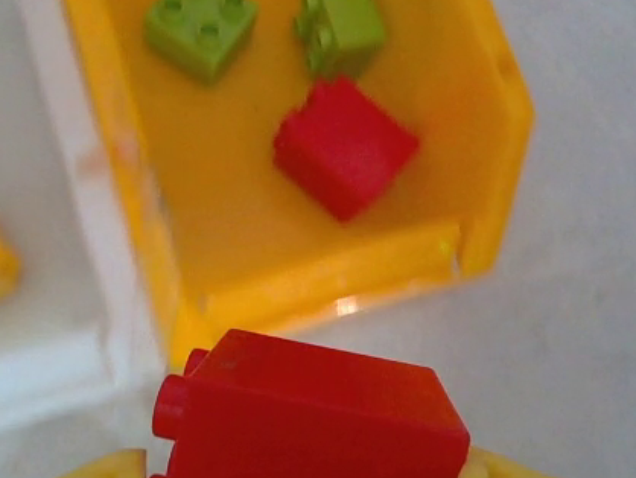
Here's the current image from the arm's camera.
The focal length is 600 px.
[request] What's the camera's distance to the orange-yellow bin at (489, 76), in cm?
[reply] Close to 18.1 centimeters.
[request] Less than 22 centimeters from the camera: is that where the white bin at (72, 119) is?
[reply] yes
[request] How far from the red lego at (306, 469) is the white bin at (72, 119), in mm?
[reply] The distance is about 108 millimeters.
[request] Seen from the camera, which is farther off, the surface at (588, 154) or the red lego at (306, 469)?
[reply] The surface at (588, 154) lies farther out.
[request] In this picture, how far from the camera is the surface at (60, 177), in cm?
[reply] About 21.6 centimeters from the camera.
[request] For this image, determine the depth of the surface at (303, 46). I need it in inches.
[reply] Approximately 9.7 inches.
